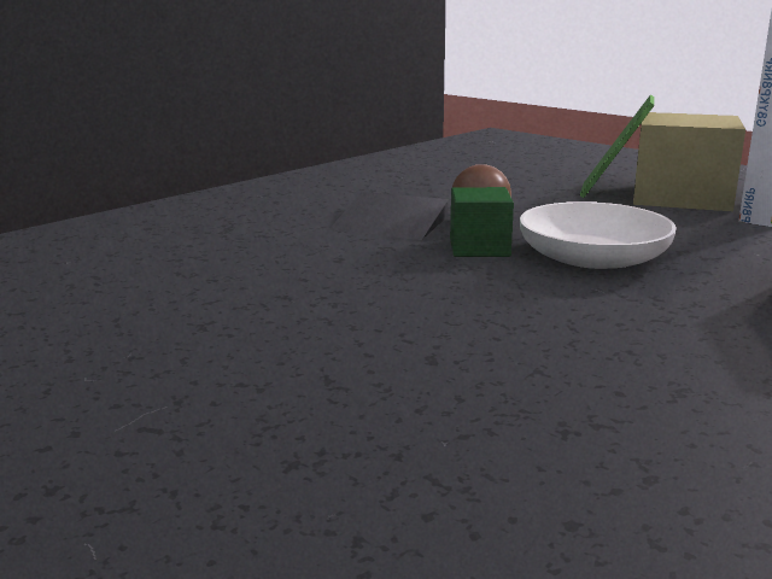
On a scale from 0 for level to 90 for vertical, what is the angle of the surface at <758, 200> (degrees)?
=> 90
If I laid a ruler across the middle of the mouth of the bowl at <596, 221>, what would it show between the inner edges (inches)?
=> 4
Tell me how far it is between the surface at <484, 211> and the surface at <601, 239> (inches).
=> 4
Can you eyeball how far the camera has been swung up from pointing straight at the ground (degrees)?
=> 69
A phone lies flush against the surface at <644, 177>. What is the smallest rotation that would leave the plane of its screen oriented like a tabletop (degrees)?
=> 90
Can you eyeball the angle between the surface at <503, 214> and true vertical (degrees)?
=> 0
